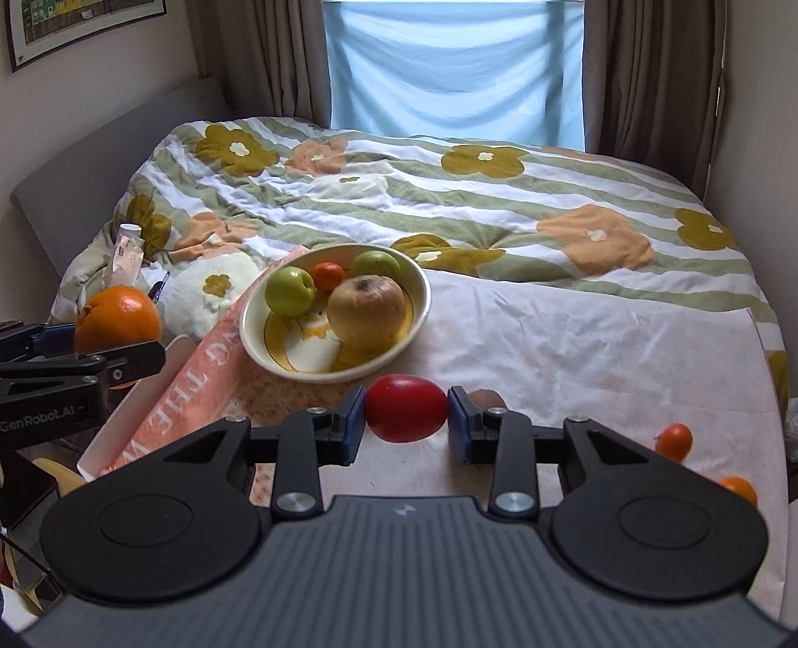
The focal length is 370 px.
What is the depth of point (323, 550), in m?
0.046
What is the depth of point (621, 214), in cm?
86.1
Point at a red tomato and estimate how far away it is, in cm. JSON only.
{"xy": [405, 408], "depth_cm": 13.1}
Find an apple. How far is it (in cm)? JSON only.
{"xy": [289, 289], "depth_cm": 38.1}
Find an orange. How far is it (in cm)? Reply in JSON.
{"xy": [120, 316], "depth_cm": 15.7}
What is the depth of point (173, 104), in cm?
117.3
